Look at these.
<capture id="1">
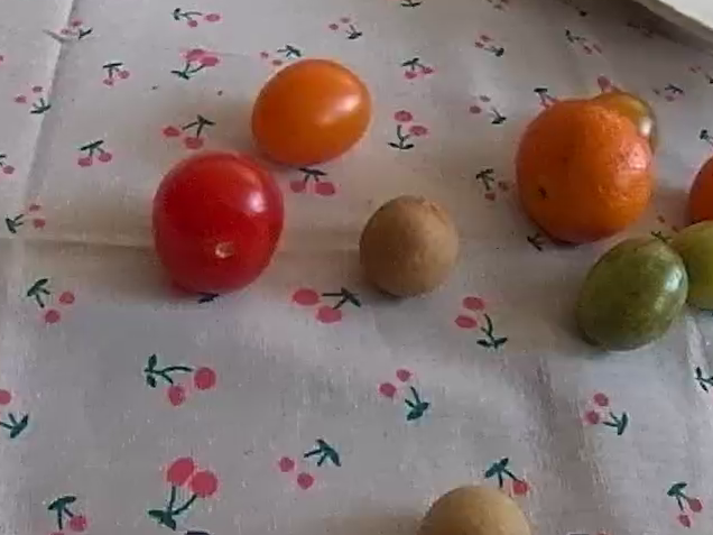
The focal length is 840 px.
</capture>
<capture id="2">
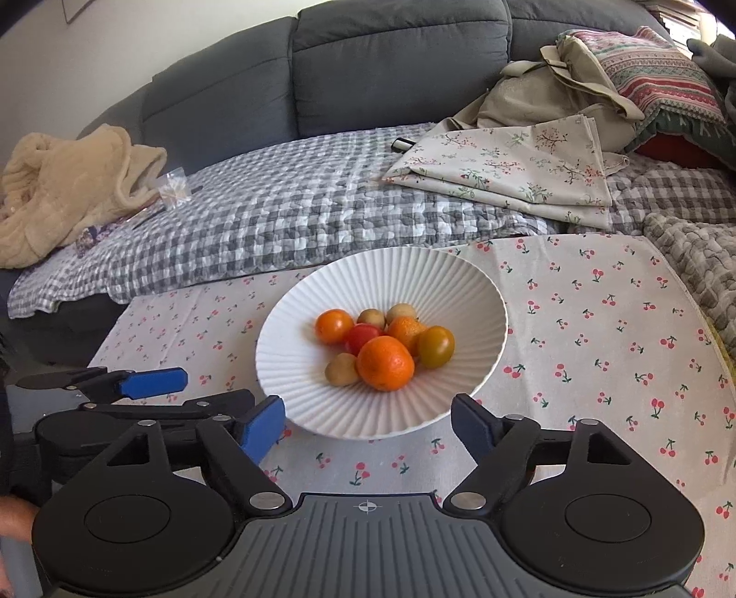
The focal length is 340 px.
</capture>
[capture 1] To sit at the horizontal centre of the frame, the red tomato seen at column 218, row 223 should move right.
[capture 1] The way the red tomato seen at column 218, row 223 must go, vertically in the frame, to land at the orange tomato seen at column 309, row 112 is up.
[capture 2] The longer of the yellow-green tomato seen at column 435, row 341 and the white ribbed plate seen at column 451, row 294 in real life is the white ribbed plate.
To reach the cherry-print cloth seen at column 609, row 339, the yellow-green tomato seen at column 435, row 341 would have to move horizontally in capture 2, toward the right.
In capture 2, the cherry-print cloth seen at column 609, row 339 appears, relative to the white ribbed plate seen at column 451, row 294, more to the right.
